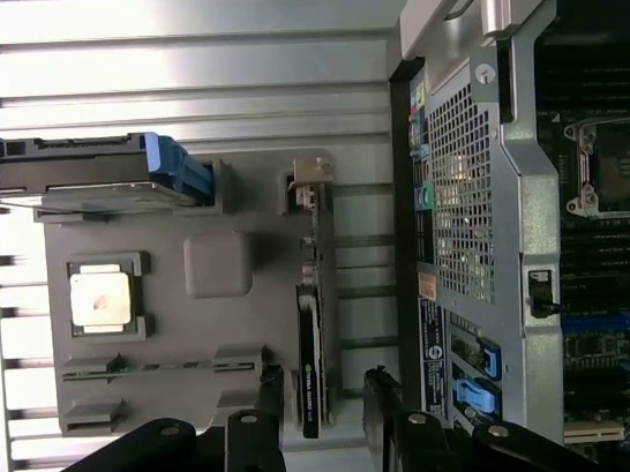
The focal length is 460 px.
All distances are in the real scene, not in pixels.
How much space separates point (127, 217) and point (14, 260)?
0.096 meters

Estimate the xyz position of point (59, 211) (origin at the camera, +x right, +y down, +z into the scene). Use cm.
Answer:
(-17.0, -1.6, 29.6)

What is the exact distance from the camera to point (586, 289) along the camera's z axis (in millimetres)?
345

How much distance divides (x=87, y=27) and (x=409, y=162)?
0.265m

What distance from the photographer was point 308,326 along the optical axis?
0.273 meters

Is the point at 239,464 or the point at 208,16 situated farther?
the point at 208,16

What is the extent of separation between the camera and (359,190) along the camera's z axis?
1.166 ft

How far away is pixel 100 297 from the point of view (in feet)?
1.061

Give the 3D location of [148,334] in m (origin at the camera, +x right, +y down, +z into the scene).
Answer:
(-0.126, 0.074, 0.338)

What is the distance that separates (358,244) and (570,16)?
0.675ft

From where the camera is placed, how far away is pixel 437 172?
291 millimetres

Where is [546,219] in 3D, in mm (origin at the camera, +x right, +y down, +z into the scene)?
(95, -7, 189)

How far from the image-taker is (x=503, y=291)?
205 mm

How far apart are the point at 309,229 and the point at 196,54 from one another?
160mm

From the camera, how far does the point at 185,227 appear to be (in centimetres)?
34.1

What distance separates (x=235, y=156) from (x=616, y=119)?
0.287 metres

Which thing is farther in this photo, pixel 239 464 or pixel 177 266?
pixel 177 266

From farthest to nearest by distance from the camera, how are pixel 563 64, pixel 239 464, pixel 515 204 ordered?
pixel 563 64 > pixel 515 204 > pixel 239 464

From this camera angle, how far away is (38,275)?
0.341 meters

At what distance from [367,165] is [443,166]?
8.7 cm

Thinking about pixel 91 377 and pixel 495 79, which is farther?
pixel 91 377

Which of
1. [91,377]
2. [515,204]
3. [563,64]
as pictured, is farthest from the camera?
[563,64]

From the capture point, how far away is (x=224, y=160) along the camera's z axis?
0.344 meters
